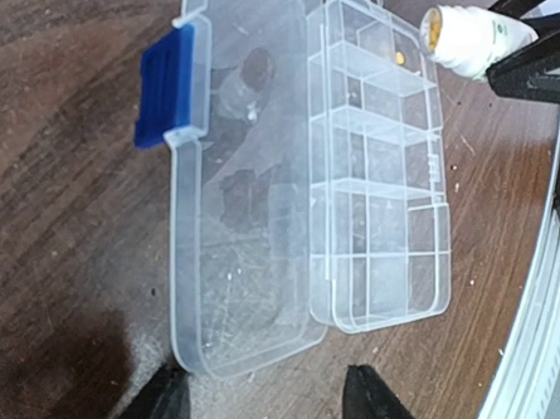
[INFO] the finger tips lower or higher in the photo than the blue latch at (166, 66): Lower.
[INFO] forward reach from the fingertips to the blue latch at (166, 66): 1.0 in.
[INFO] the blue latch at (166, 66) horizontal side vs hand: Left.
